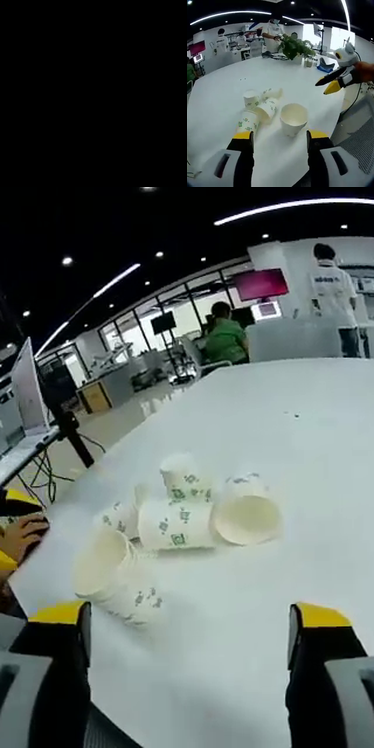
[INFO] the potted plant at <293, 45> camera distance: 68 centimeters.
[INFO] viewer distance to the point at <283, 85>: 48 centimeters.
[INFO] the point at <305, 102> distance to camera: 37 centimeters.
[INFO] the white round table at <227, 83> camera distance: 50 centimeters.
